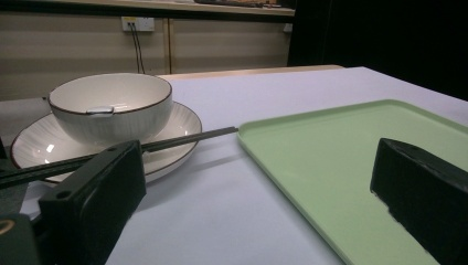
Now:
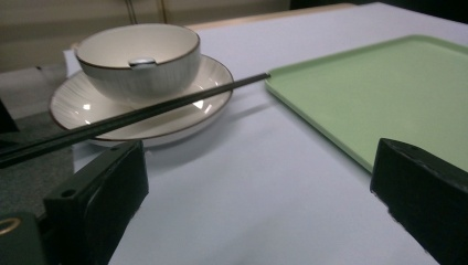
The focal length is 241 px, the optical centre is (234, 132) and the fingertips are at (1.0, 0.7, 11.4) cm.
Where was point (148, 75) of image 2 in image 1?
[110, 122]
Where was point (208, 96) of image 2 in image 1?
[171, 145]
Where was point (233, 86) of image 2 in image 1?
[199, 137]
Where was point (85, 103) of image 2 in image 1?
[52, 142]
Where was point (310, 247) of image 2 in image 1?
out of view
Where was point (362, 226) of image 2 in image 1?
out of view
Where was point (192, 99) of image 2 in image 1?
[154, 148]
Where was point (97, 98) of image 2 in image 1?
[67, 138]
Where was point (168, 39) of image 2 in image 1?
[145, 87]
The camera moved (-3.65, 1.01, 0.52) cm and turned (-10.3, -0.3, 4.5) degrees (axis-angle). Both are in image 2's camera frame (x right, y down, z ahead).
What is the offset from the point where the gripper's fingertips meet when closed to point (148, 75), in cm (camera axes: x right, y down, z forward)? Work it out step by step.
Match in image 1: (110, 122)
Lens distortion: small
Without the rotation = (110, 122) rotated by (10.3, 0.3, -4.5) degrees = (107, 88)
Disparity in x = 107 - 148 = -41 px
Pixels from centre = 107 - 234 = -127 px
Depth = (focal length × move right - pixels from centre × move ahead) / disparity = (241 × (-3.65) - (-127) × 0.52) / (-41) = (-879.65 - (-66.04)) / (-41) = -813.61 / (-41) = 19.8 cm
Right of the camera = (x - centre x) × depth / focal length = (148 - 234) × 19.8 / 241 = -7.1 cm
Down from the camera = (y - centre y) × depth / focal length = (75 - 132) × 19.8 / 241 = -4.7 cm
Offset = (right, down, depth) - fingertips = (-7.1, -4.7, 19.8) - (1.0, 0.7, 11.4) = (-8.1, -5.4, 8.4) cm
Between the fingers? no
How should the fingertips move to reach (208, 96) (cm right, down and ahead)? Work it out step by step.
Match in image 1: (171, 145)
Lens distortion: small
Without the rotation = (171, 145) rotated by (10.3, 0.3, -4.5) degrees = (172, 106)
Disparity in x = 172 - 208 = -36 px
Pixels from centre = 172 - 234 = -62 px
Depth = (focal length × move right - pixels from centre × move ahead) / disparity = (241 × (-3.65) - (-62) × 0.52) / (-36) = (-879.65 - (-32.24)) / (-36) = -847.41 / (-36) = 23.5 cm
Right of the camera = (x - centre x) × depth / focal length = (208 - 234) × 23.5 / 241 = -2.5 cm
Down from the camera = (y - centre y) × depth / focal length = (96 - 132) × 23.5 / 241 = -3.5 cm
Offset = (right, down, depth) - fingertips = (-2.5, -3.5, 23.5) - (1.0, 0.7, 11.4) = (-3.5, -4.2, 12.1) cm
Between the fingers? no
